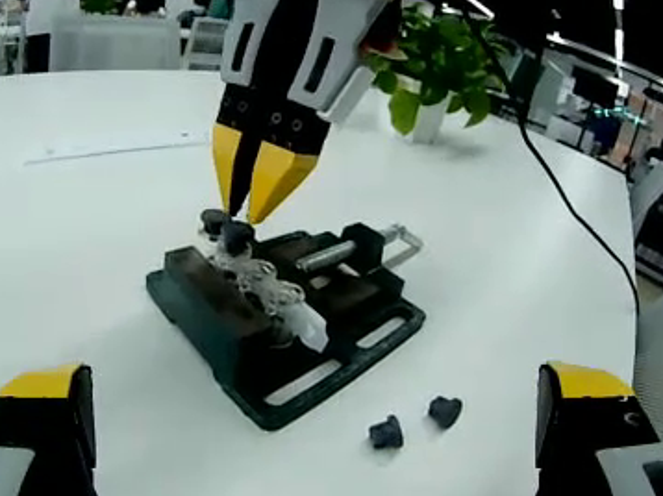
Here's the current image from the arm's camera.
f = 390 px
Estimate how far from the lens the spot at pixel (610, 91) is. 349.8 cm
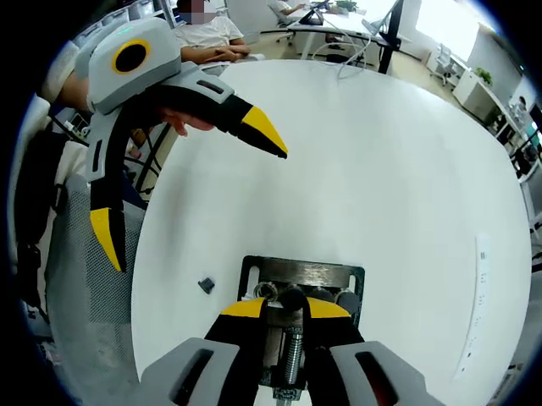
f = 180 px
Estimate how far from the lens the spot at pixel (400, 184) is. 21.6 cm
